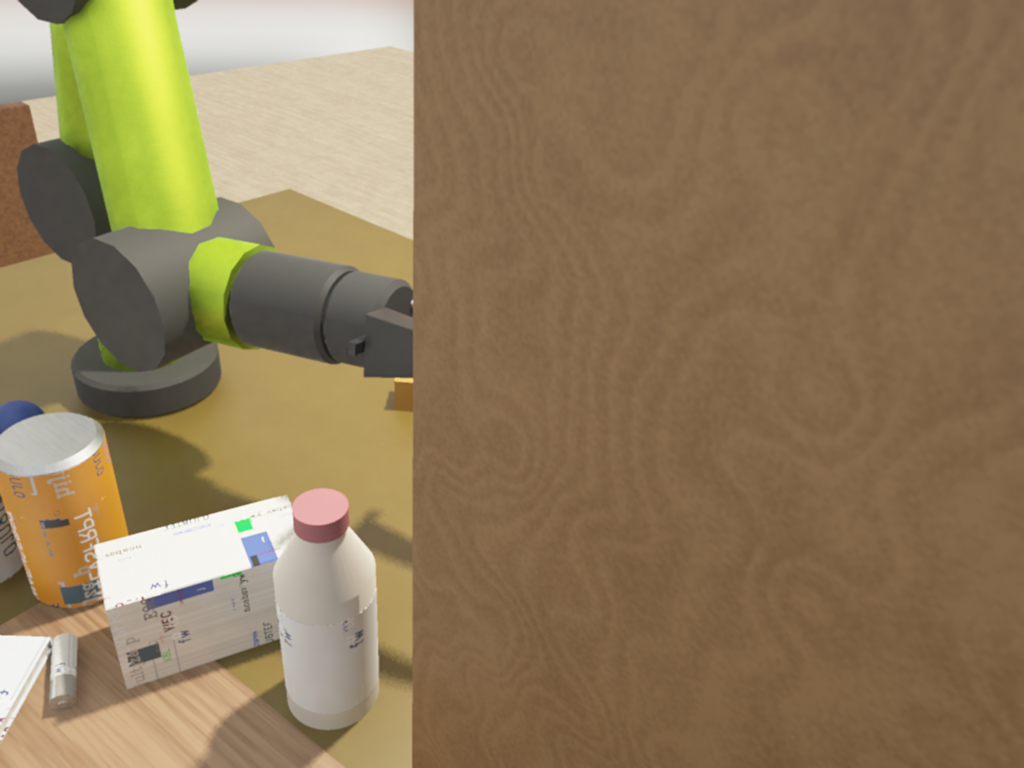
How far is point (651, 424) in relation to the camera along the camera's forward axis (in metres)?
0.247

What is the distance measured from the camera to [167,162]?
1.939 ft

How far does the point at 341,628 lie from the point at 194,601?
0.109 metres

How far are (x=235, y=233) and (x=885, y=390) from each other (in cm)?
52.6

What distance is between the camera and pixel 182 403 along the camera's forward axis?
783 mm

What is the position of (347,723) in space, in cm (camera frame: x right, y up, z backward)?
(-10.0, -20.6, -52.0)

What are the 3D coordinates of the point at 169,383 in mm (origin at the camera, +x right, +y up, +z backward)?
(-307, 0, -767)

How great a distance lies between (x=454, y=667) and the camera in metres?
0.392

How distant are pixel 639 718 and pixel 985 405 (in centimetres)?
17.5

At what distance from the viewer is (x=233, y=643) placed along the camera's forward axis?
0.554 metres

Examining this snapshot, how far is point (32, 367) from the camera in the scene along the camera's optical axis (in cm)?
83.4

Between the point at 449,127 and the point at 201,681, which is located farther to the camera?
the point at 201,681

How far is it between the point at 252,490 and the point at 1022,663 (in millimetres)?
609

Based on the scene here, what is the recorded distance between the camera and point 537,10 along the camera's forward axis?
8.97 inches

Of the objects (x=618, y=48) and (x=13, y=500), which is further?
(x=13, y=500)

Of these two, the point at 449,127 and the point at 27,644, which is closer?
the point at 449,127

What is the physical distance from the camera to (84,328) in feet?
2.965
